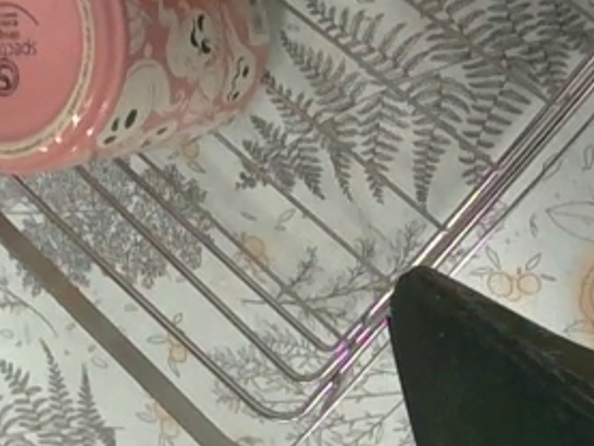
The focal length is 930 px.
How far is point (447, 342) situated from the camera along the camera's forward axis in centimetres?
13.1

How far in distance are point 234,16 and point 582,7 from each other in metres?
0.126

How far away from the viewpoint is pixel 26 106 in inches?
11.11

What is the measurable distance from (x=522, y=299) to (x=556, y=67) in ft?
0.293

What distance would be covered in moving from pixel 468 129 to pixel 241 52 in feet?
0.313

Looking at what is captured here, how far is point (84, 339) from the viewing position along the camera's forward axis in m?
0.462

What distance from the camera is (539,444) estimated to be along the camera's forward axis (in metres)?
0.103

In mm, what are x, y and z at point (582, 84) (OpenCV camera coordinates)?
(101, -50, 355)

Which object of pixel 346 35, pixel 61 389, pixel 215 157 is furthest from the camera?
pixel 61 389

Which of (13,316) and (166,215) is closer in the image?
(166,215)

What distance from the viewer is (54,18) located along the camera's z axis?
0.897 feet

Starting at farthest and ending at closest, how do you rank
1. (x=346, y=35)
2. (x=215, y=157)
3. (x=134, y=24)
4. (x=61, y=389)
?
(x=61, y=389) > (x=215, y=157) > (x=346, y=35) > (x=134, y=24)

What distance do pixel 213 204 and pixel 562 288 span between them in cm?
14.9

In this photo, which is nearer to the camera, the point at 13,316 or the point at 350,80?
the point at 350,80

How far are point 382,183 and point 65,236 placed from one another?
164 mm

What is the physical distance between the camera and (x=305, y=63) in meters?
0.398

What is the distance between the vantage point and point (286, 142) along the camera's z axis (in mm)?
407

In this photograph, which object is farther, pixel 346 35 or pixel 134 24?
pixel 346 35

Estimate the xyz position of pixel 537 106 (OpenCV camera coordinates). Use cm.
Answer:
(8.8, -4.5, 36.8)

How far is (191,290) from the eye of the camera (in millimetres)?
435

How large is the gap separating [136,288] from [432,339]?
326 millimetres

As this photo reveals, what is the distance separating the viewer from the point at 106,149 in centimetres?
29.4

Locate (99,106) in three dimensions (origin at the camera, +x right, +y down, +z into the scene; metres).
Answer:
(-0.060, -0.035, 0.273)
